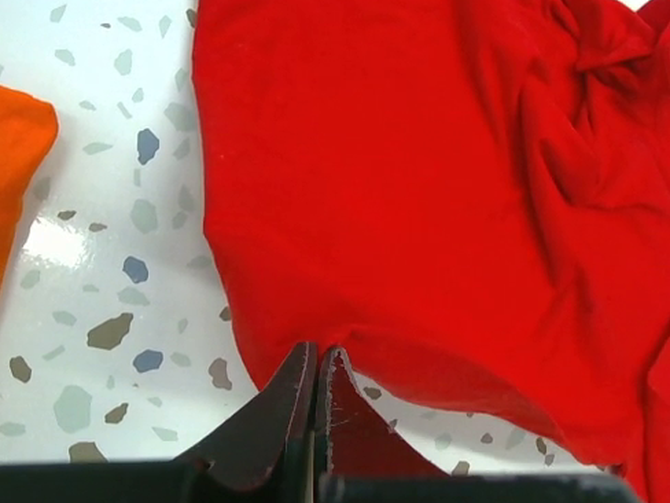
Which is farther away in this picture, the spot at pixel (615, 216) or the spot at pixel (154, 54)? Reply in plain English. Of the spot at pixel (615, 216) and the spot at pixel (154, 54), the one with the larger depth is the spot at pixel (615, 216).
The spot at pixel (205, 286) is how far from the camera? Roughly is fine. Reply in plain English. In camera coordinates, the spot at pixel (205, 286) has a depth of 12 inches.
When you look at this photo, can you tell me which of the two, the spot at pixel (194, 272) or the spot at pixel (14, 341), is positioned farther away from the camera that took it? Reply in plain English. Between the spot at pixel (194, 272) and the spot at pixel (14, 341), the object deeper in the scene is the spot at pixel (194, 272).
